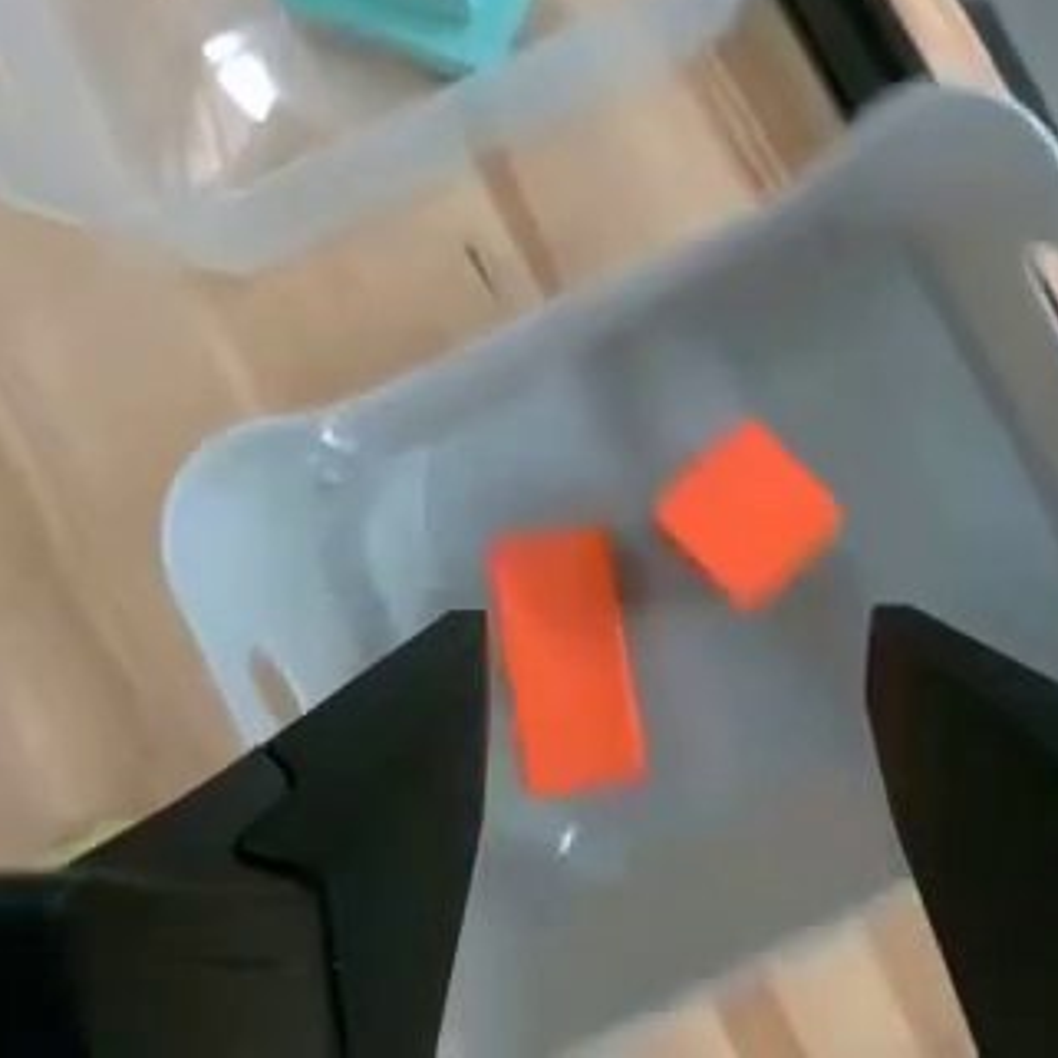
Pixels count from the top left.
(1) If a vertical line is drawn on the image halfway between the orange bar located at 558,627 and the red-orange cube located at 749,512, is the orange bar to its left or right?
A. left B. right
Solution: A. left
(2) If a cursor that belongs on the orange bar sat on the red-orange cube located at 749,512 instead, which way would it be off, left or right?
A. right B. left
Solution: A. right
